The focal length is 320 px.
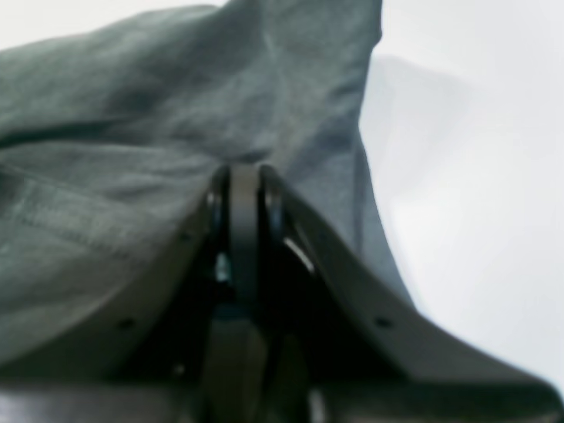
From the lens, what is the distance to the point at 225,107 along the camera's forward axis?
14.2 cm

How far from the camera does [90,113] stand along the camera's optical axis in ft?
0.445

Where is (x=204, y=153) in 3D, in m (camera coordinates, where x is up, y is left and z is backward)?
(0.025, 0.034, -0.138)

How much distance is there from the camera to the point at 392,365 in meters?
0.049

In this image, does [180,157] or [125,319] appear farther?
[180,157]

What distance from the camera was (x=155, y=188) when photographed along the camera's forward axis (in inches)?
5.21

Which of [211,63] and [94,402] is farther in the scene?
[211,63]

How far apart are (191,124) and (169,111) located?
0.040 ft

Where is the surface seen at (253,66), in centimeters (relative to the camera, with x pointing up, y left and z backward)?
(6.7, 1.4, -14.8)

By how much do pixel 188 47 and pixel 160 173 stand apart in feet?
0.194

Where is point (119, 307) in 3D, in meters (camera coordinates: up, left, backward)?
(-0.018, 0.031, -0.058)

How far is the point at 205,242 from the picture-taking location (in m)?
0.081

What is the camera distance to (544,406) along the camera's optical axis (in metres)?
0.038

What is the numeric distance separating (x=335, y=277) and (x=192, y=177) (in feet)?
0.284

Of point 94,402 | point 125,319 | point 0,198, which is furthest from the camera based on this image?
point 0,198

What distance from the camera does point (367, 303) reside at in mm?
63

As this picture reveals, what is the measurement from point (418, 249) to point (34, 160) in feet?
0.551

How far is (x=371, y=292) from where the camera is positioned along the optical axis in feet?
0.217

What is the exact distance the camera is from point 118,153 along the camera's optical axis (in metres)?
0.136

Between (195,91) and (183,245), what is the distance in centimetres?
9.1

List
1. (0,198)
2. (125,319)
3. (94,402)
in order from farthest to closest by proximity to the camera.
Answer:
1. (0,198)
2. (125,319)
3. (94,402)

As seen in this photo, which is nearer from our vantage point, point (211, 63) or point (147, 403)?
point (147, 403)

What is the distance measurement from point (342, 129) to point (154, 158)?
0.267 ft
